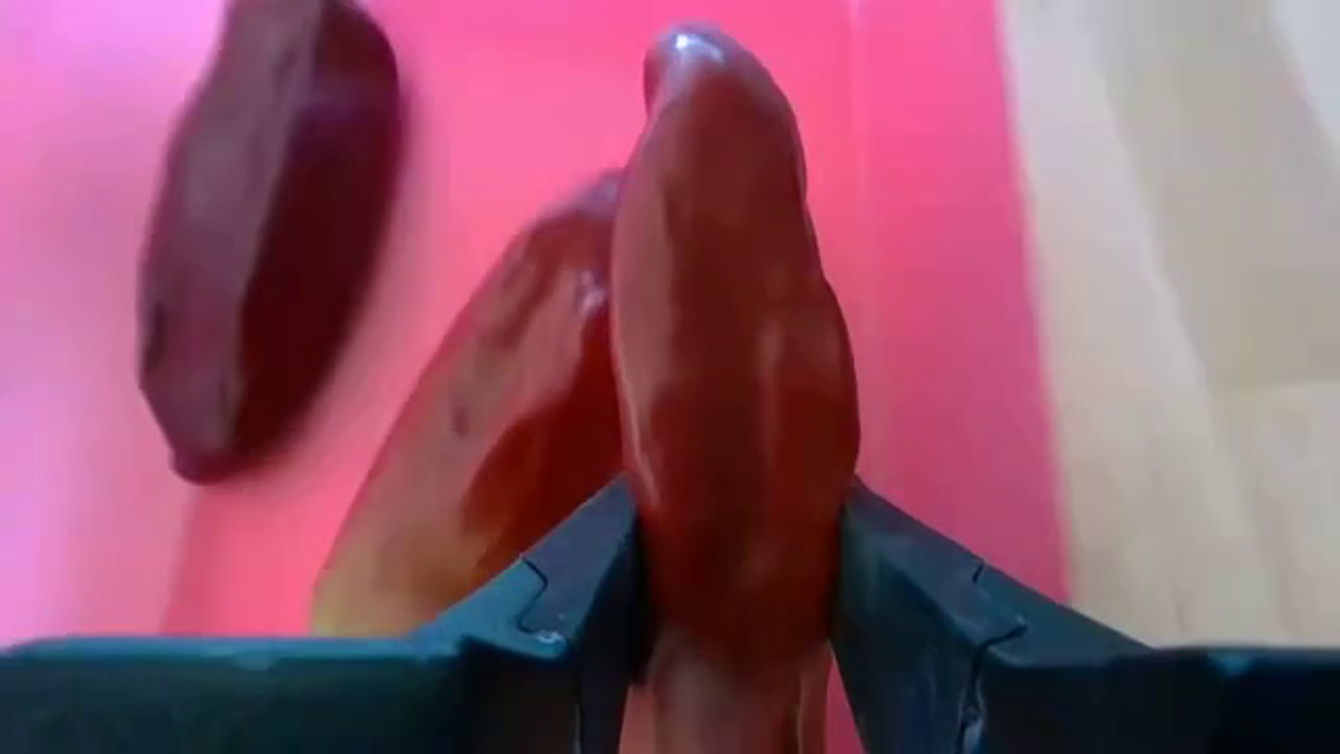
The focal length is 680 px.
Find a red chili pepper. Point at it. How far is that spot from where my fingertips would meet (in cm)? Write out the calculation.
Where the fingertips would meet: pixel (739, 502), depth ≈ 11.0 cm
Red chili pepper: pixel (733, 348), depth ≈ 8.3 cm
Ahead = object depth - fingertip depth = 8.3 - 11.0 = -2.7 cm
Right of the fingertips ≈ -0.3 cm
Down from the fingertips ≈ -2.3 cm
Distance = √(ahead² + right² + down²) = √((-2.7)² + (-0.3)² + (-2.3)²) = 3.6 cm
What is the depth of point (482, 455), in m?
0.128
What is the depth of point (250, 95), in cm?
15.6
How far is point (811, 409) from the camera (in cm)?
8.5
